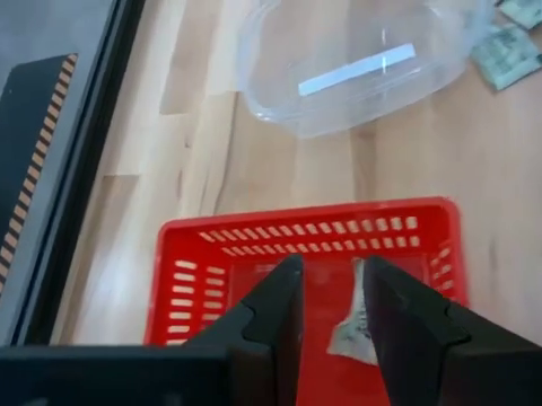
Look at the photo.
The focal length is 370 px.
Check whether the end effector's approach axis comes within 3cm of the red basket located at column 230, row 255. True or false? -> False
By how much should the gripper move forward to bring its tips level with the red basket located at column 230, row 255? [cm] A rough figure will do. -> 10cm
